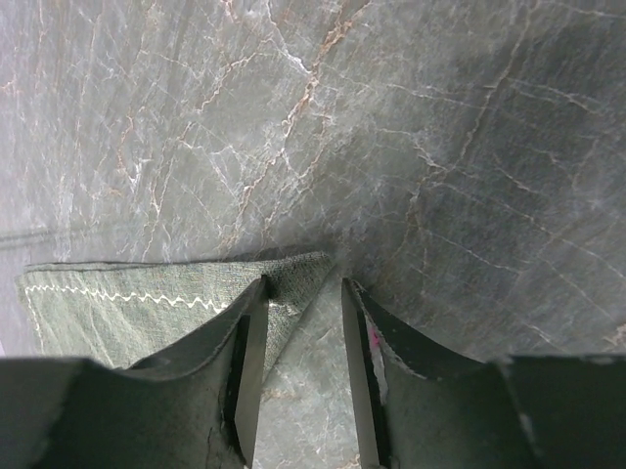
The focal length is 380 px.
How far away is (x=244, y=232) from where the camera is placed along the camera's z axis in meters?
0.188

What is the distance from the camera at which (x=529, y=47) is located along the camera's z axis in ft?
0.332

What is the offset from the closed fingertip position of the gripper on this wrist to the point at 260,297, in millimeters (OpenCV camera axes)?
(-15, 0, -22)

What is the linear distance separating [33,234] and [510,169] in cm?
47.9

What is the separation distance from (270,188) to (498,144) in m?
0.095

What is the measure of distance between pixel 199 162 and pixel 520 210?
15.5cm

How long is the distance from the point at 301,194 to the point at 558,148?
9.2 centimetres

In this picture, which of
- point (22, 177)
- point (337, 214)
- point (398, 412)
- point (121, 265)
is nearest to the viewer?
point (398, 412)

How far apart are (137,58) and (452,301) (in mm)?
219

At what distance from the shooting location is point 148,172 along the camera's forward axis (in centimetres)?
23.8

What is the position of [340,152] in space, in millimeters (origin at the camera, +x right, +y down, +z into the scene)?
(11, -31, 145)

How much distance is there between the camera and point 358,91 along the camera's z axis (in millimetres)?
136

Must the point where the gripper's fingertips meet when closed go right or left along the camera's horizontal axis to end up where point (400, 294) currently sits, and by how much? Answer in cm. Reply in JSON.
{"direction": "right", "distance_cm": 3.4}

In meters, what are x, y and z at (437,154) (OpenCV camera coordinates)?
(0.040, -0.026, 0.122)

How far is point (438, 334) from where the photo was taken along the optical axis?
13.2 centimetres

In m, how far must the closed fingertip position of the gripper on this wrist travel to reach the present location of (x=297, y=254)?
0.023

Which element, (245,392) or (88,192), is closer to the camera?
(245,392)

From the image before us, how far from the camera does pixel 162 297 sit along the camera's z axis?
0.821ft

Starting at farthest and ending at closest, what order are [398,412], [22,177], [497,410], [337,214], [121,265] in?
[22,177] > [121,265] > [337,214] > [398,412] > [497,410]

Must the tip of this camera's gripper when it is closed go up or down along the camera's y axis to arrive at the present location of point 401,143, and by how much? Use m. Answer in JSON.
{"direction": "up", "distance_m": 0.052}

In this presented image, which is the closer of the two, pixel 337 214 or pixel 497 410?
pixel 497 410

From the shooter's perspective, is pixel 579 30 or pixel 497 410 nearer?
pixel 497 410

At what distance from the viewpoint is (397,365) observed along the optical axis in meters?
0.069

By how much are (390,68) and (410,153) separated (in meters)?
0.029

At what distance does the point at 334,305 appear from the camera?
160 millimetres

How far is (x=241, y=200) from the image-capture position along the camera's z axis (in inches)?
7.33

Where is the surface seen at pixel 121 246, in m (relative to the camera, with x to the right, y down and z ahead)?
(-0.139, 0.008, 0.279)
